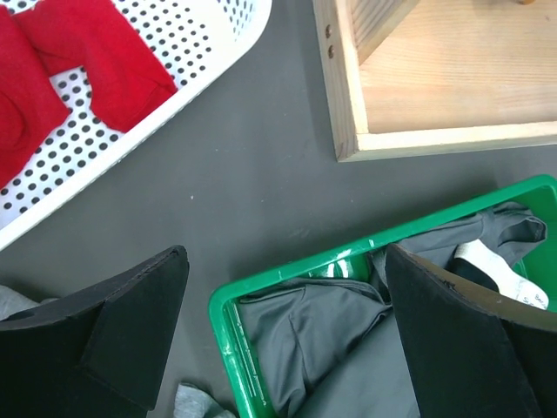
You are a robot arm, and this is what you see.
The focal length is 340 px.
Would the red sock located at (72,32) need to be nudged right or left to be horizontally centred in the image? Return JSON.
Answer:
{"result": "right"}
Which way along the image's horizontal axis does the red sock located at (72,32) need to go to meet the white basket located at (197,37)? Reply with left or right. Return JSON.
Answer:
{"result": "right"}
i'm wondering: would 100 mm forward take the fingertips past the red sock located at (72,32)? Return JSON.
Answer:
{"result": false}
